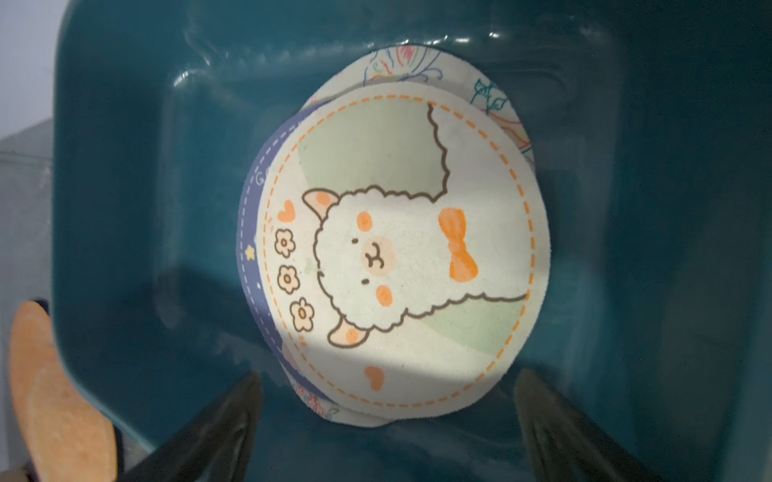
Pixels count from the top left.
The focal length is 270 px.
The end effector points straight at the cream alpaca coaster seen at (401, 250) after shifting 0.3 inches right and 0.7 inches up.
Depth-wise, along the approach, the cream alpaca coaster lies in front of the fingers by 2.5 inches.
